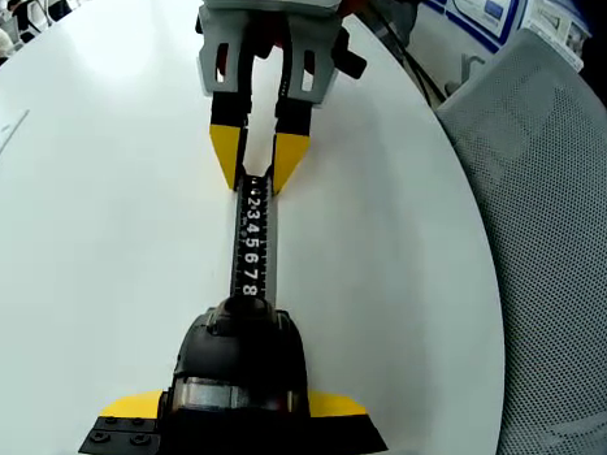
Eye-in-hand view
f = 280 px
Which object, point <115, 215> or point <471, 173>, has more distance to the camera?
[1] point <115, 215> [2] point <471, 173>
=> [2]
What's the camera's distance to point <122, 174>?
[1] 102 millimeters [2] 28 millimeters [3] 54 millimeters [4] 194 millimeters
=> [4]
Which is closer to the camera if you compare point <72, 193> and point <42, 375>?
[1] point <72, 193> [2] point <42, 375>
=> [2]
What's the spatial distance between point <72, 193> and point <115, 215>?
[1] 44 millimeters [2] 63 millimeters
=> [2]
How far does point <471, 173> sit from point <420, 306>?
[1] 72 millimeters [2] 176 millimeters [3] 276 millimeters [4] 113 millimeters
=> [2]
What distance is there between point <122, 174> and point <42, 375>?
[1] 176 millimeters [2] 772 millimeters [3] 1616 millimeters [4] 368 millimeters
=> [1]
Could you estimate how far point <237, 155> is from the camera?
[1] 580 millimeters [2] 98 millimeters [3] 321 millimeters [4] 177 millimeters
=> [4]
Give me the depth of point <420, 306>.
[1] 255 millimeters [2] 121 millimeters [3] 83 millimeters [4] 176 millimeters
=> [4]
